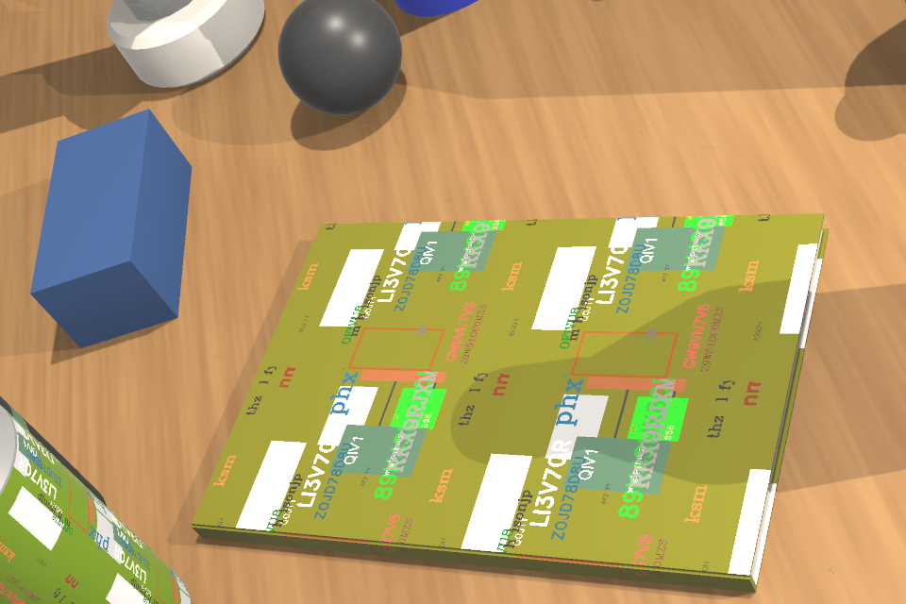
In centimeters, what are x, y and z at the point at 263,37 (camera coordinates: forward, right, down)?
(77.9, -9.7, -13.6)

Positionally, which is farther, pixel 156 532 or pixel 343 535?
pixel 156 532

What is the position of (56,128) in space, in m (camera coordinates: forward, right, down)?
(0.800, -0.209, -0.091)

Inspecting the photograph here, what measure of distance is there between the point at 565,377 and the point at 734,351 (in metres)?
0.062

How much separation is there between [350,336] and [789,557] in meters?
0.204

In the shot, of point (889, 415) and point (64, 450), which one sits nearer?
point (889, 415)

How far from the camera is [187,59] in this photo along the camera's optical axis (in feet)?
2.495

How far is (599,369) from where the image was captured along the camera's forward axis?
1.804ft

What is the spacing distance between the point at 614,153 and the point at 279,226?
6.15 inches

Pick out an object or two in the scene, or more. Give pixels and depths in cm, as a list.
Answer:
- ball (340, 54): 66.9 cm
- block (113, 230): 65.8 cm

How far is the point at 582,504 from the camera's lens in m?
0.516

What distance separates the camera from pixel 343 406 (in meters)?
0.586

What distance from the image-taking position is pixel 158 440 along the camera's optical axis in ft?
2.057

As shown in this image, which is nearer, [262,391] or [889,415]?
[889,415]

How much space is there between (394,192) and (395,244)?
0.143 feet

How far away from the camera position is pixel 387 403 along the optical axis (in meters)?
0.578

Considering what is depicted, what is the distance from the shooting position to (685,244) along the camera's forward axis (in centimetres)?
57.1

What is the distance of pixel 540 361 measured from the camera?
56.3cm
